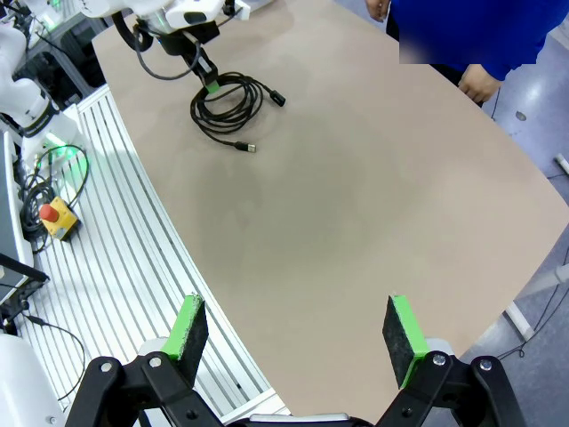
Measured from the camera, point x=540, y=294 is 119.0 centimeters away.
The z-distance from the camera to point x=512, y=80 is 171.6 centimeters.
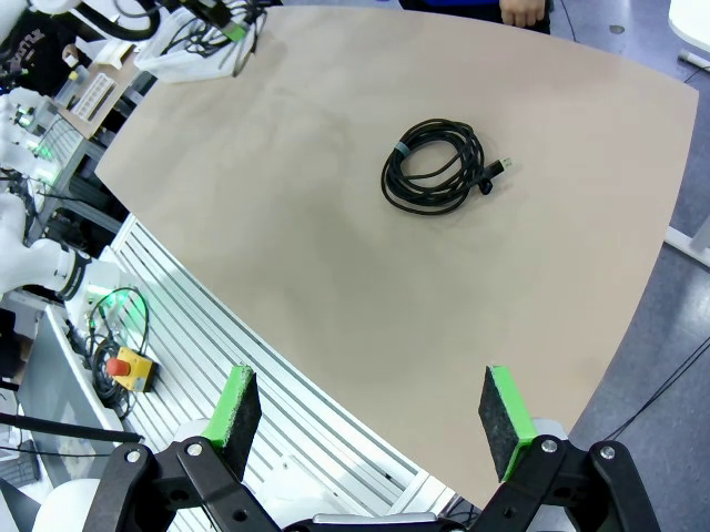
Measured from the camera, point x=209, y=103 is 76.9 centimeters away.
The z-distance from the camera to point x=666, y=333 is 101.6 centimeters.
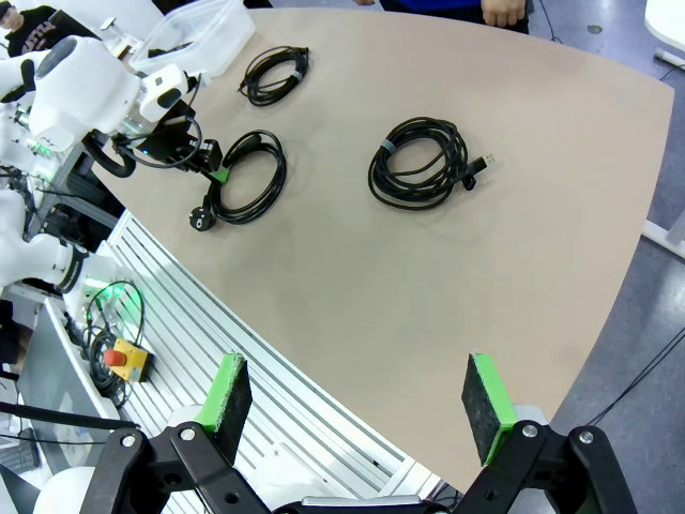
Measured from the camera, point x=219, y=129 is 70.1 centimeters away.
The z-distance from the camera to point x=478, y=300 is 40.7 centimeters.
